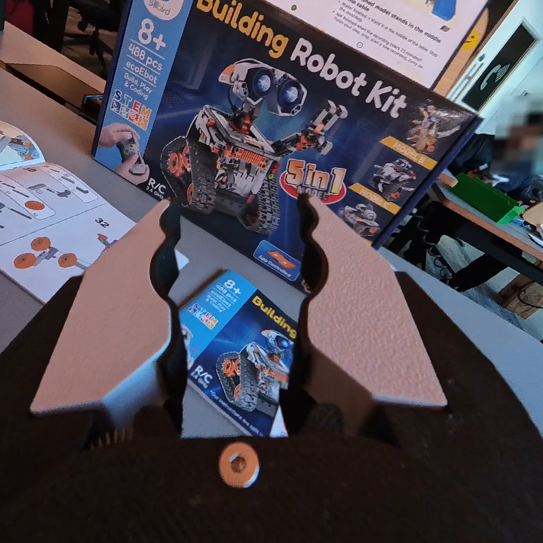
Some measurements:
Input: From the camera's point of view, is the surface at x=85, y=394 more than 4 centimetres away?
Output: yep
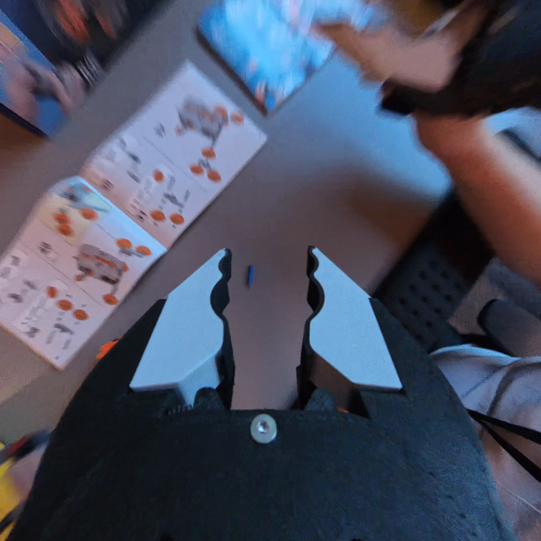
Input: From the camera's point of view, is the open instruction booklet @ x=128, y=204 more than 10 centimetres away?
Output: yep
